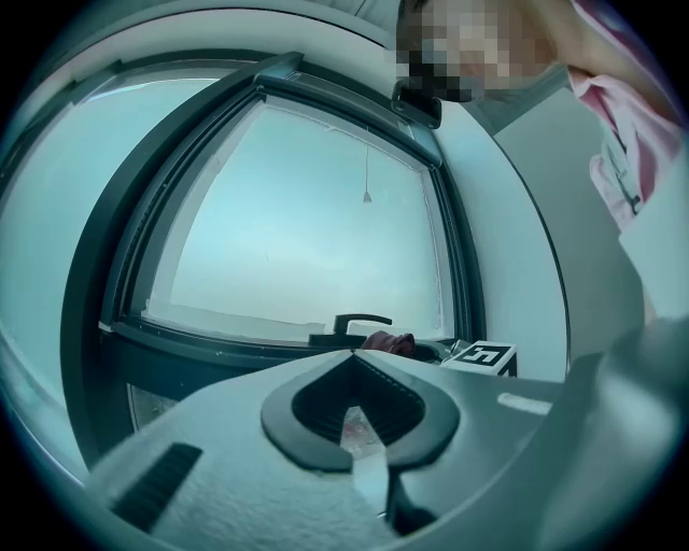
- How far away from the viewer does pixel (256, 294) sit (m)?
- 0.286 metres
- Do you think the cloth at (388, 343) or pixel (366, 170) is closer to the camera?
- the cloth at (388, 343)
- Would pixel (421, 143) be more than 0.5 metres from the camera in this shot? Return a boolean.
- true
- distance from camera to pixel (278, 184) (m)?
- 0.360 metres
- Taking pixel (245, 268) as the closer one, how much farther is pixel (370, 138) (m)?
- 0.242 metres
- Along the viewing direction, how far away is pixel (390, 182) (m)?
- 0.554 metres
